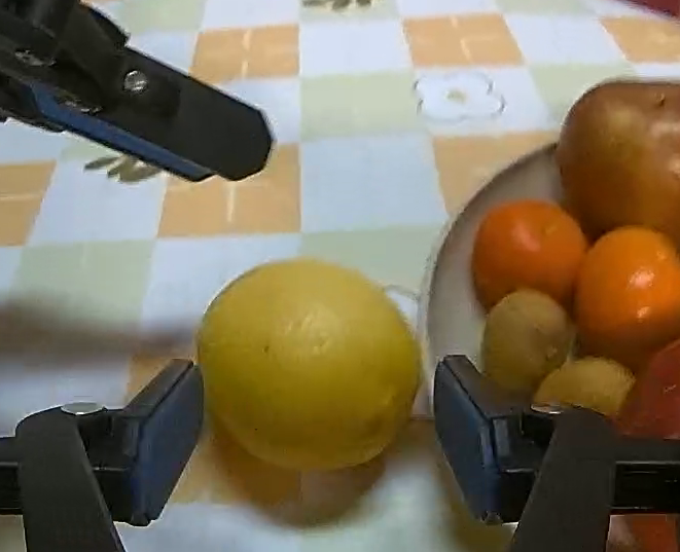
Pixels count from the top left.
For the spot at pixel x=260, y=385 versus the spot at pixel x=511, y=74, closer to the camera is the spot at pixel x=260, y=385.
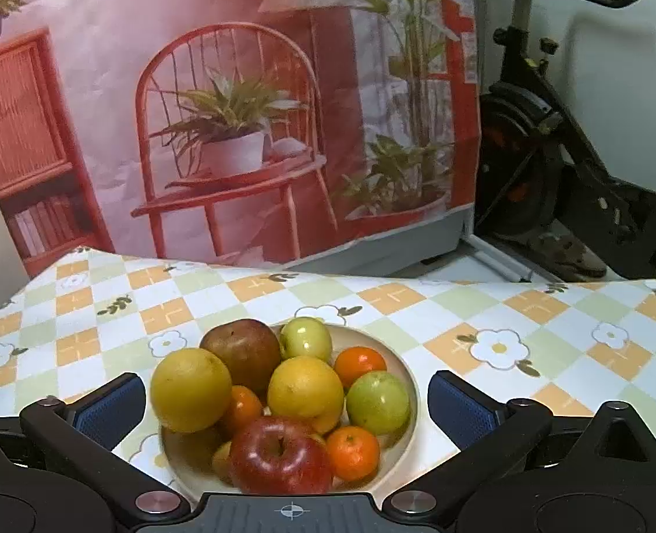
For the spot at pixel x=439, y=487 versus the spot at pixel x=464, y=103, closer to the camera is the spot at pixel x=439, y=487.
